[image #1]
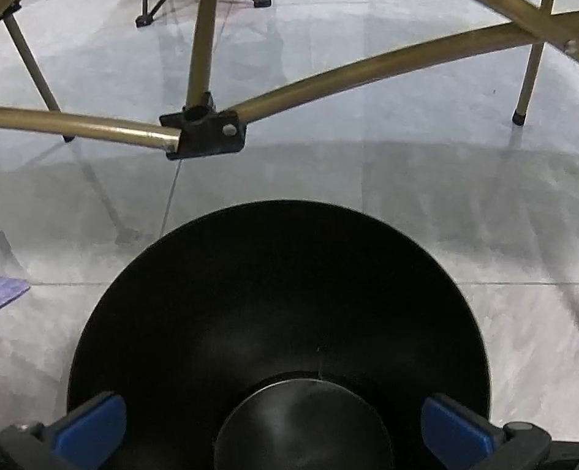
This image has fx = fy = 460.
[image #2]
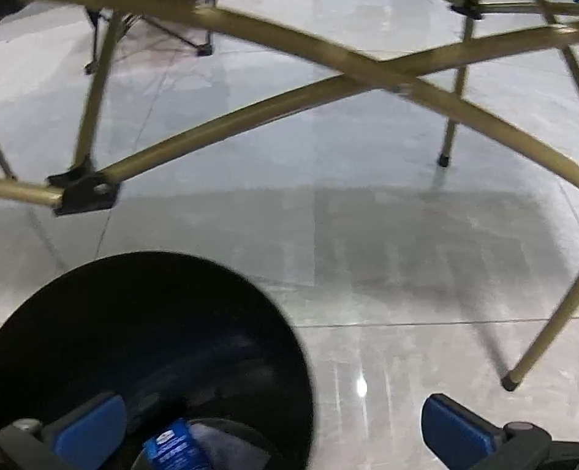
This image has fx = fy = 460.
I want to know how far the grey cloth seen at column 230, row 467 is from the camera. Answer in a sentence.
In this image, the depth of the grey cloth seen at column 230, row 467 is roughly 17.4 in.
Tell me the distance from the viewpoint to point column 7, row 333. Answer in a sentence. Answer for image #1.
The z-distance from the camera to point column 7, row 333 is 21.8 in.
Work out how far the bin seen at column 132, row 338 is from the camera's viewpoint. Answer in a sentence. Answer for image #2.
The bin seen at column 132, row 338 lies at roughly 13.8 in from the camera.
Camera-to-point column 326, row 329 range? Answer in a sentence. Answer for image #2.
Relative to the camera, point column 326, row 329 sits at a depth of 22.3 in.
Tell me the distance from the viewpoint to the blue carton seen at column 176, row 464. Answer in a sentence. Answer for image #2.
The photo places the blue carton seen at column 176, row 464 at a depth of 16.1 in.
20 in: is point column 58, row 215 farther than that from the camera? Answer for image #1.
Yes.
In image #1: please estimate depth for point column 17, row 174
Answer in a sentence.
From where the picture was taken, point column 17, row 174 is about 30.0 in away.
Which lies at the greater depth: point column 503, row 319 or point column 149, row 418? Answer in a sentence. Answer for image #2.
Of point column 503, row 319 and point column 149, row 418, the more distant from the viewpoint is point column 503, row 319.
